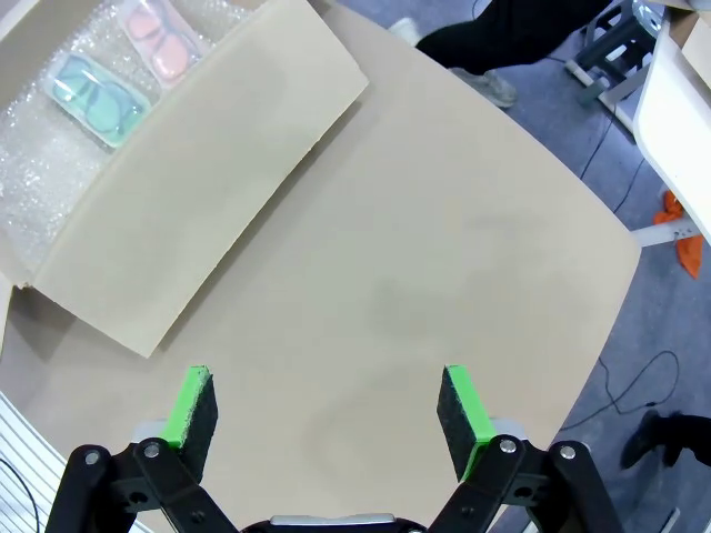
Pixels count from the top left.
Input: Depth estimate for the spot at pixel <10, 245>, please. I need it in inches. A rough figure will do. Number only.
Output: 11
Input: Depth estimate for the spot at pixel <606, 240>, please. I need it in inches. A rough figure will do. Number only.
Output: 16
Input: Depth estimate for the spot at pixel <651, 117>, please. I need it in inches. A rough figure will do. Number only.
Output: 18
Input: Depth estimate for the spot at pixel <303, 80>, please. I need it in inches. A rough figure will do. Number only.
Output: 13
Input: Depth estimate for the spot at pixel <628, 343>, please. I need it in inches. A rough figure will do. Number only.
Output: 54
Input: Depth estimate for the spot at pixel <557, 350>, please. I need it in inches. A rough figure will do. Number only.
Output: 15
